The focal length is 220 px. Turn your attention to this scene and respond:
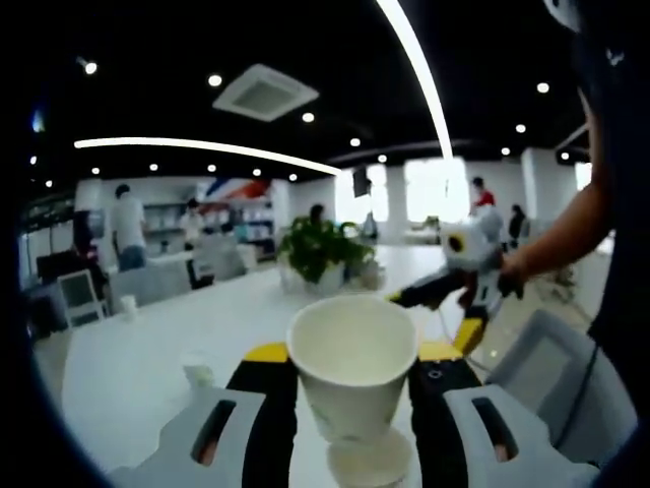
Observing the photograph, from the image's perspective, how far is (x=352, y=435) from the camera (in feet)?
0.29

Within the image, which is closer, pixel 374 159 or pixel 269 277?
pixel 269 277

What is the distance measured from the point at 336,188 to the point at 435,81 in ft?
13.58

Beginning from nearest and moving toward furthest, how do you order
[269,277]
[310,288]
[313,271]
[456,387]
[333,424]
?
[456,387], [333,424], [313,271], [310,288], [269,277]

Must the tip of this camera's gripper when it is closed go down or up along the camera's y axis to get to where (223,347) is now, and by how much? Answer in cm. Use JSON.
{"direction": "down", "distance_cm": 19.5}

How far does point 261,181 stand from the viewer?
570.1 centimetres

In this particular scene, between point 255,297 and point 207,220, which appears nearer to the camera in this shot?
point 255,297

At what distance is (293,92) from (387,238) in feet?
14.34

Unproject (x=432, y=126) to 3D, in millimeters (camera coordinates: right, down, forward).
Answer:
(1707, -2459, 3576)

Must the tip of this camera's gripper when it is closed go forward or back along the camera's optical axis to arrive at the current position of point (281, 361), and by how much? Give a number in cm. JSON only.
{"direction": "back", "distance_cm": 3.9}

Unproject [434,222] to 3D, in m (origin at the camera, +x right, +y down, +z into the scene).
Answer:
(1.724, -0.545, 4.004)

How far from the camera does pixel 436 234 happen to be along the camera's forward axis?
3.00m

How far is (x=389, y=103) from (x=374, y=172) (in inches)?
109.97

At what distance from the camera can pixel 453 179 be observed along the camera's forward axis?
15.112 ft

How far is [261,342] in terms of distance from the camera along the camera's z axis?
0.48 m

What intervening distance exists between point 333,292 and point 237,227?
3.52 m

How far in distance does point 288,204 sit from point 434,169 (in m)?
4.34

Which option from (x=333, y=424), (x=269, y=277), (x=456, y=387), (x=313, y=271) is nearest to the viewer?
(x=456, y=387)

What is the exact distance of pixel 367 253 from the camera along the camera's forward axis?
856mm

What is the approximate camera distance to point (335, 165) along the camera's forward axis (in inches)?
227.22

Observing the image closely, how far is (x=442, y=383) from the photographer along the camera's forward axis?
0.06m

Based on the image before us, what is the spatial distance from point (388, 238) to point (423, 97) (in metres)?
3.66

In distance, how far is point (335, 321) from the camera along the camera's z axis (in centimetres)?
11.3

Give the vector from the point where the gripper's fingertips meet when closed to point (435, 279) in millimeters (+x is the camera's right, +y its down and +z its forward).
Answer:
(143, -4, 198)

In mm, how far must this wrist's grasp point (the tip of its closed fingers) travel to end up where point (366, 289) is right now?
739

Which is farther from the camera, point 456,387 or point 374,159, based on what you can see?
point 374,159

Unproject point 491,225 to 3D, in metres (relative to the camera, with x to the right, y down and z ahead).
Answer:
(0.193, -0.033, 0.242)
